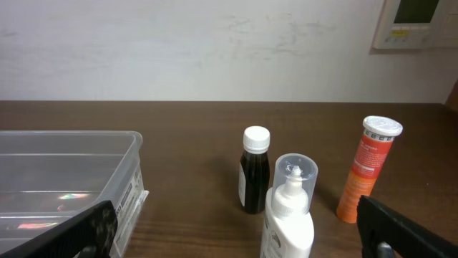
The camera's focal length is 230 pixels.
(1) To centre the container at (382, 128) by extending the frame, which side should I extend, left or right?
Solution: right
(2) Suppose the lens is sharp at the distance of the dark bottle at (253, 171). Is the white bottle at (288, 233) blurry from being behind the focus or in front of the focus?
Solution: in front of the focus
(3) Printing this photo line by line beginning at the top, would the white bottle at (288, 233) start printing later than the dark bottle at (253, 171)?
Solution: yes
